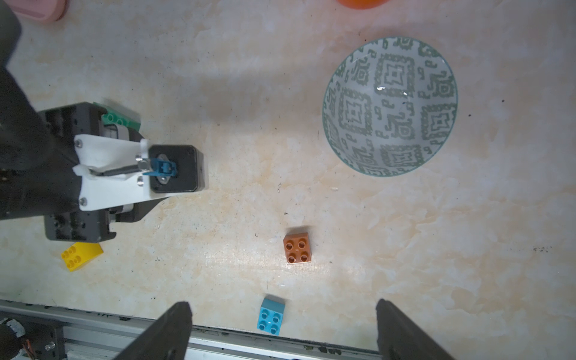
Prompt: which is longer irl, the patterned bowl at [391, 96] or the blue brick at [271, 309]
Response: The patterned bowl

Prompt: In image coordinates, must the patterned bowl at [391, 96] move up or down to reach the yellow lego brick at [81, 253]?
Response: Down

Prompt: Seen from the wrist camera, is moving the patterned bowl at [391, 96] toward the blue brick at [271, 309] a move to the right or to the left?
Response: Left

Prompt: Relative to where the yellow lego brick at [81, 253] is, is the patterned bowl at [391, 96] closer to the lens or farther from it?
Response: Closer

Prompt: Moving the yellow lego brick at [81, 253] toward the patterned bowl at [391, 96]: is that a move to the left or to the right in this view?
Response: Right

